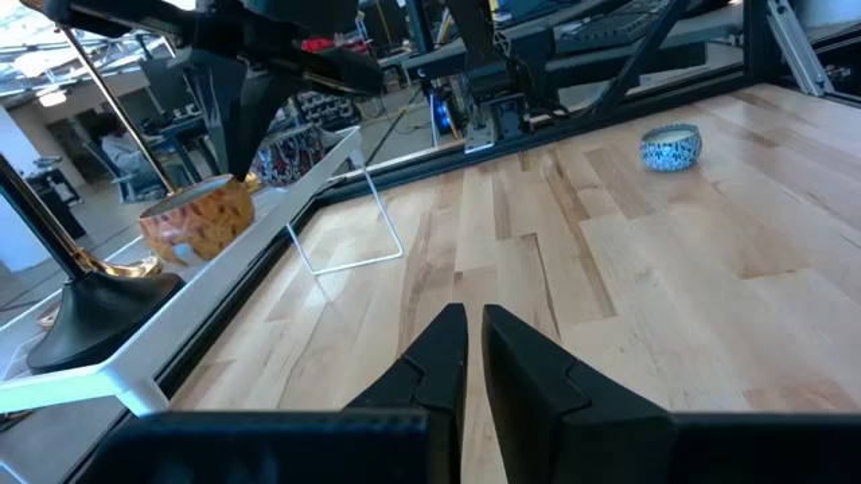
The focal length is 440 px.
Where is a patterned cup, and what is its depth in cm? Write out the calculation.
Location: (193, 223)
Opposite edges: (152, 246), (251, 197)
Span in pixels = √((251 - 152)² + (246 - 197)²) = 110 px
True span ≈ 6.2 cm
Depth = focal length · true span / span in pixels = 440 · 6.2 / 110 = 24.8 cm
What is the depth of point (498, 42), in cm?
65.1
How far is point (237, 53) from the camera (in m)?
0.270
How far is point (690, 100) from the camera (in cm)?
67.9
